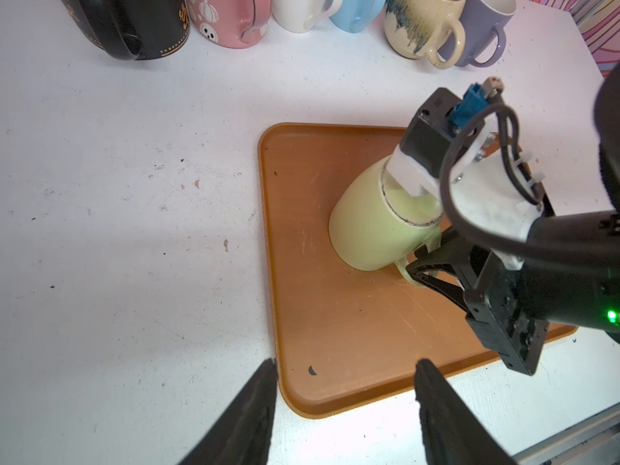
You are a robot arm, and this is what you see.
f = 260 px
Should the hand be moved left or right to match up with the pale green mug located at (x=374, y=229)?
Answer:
My answer: right.
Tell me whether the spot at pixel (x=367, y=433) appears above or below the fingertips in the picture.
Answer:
The spot at pixel (x=367, y=433) appears below the fingertips in the picture.
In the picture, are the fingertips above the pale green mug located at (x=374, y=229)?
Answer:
No.
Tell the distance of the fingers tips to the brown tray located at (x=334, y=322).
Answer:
0.156 meters.
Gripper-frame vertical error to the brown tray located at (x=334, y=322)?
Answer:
Move 0.099 meters down.
